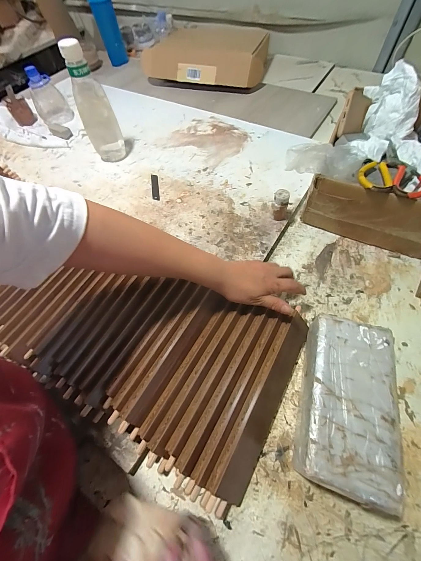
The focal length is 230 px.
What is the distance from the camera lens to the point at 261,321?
366 mm

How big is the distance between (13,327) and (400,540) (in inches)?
22.99

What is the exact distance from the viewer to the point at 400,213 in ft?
1.299

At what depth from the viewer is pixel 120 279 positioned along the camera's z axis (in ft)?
1.287

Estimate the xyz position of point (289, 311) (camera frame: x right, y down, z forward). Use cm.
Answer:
(11.4, 4.4, 33.7)

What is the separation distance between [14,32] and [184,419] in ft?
7.543

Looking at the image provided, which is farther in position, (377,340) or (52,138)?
(52,138)

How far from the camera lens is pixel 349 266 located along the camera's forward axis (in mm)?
460

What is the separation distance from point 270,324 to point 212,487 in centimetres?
21.5

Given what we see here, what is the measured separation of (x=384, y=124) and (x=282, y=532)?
714 millimetres

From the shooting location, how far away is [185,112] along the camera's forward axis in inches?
30.34

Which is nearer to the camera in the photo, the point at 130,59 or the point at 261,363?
the point at 261,363

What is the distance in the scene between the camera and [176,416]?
1.004 feet

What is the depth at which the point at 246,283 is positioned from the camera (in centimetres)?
32.8

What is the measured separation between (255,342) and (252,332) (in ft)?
0.051

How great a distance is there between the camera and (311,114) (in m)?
0.722

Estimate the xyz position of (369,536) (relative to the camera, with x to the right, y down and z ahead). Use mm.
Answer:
(185, 297, 272)

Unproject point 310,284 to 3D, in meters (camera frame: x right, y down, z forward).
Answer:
(0.189, 0.007, 0.444)

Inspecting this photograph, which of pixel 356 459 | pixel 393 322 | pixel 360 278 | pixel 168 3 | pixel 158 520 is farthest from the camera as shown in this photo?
pixel 168 3

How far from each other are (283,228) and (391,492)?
1.367 feet

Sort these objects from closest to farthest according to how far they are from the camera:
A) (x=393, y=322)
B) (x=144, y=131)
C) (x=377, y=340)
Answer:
1. (x=377, y=340)
2. (x=393, y=322)
3. (x=144, y=131)

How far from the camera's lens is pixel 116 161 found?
0.657 meters

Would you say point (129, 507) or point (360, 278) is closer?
point (129, 507)
